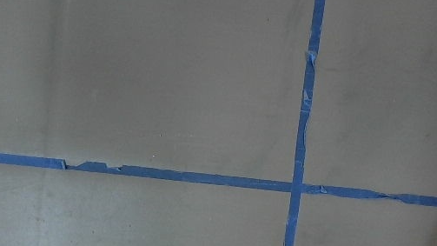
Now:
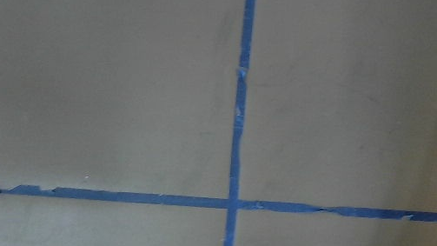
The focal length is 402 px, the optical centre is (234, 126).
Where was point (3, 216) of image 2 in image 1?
[69, 192]
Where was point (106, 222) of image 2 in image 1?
[170, 201]
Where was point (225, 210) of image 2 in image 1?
[289, 194]
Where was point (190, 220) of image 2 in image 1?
[253, 202]
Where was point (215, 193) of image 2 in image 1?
[279, 176]
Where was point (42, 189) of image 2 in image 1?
[108, 166]
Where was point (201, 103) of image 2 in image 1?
[269, 85]
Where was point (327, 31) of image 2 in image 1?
[397, 17]
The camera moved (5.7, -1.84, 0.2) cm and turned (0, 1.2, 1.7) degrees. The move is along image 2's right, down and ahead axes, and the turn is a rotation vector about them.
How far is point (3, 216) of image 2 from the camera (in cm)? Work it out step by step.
Same point in image 1: (69, 192)
Lens distortion: small
With the camera's turn undone = (69, 192) rotated by (0, -1.2, -1.7) degrees = (61, 198)
Shift in x = 61 − 3 = 58 px
Pixels from centre = 61 − 234 = -173 px
Depth = (focal length × move right − pixels from centre × move ahead) ÷ shift = (402 × 5.7 − (-173) × 0.2) ÷ 58 = (2291.4 − (-34.6)) ÷ 58 = 2326 ÷ 58 = 40.1 cm
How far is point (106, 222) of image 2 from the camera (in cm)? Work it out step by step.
Same point in image 1: (170, 201)
Lens distortion: small
With the camera's turn undone = (170, 201) rotated by (0, -1.2, -1.7) degrees = (164, 203)
Shift in x = 164 − 106 = 58 px
Pixels from centre = 164 − 234 = -70 px
Depth = (focal length × move right − pixels from centre × move ahead) ÷ shift = (402 × 5.7 − (-70) × 0.2) ÷ 58 = (2291.4 − (-14)) ÷ 58 = 2305.4 ÷ 58 = 39.7 cm
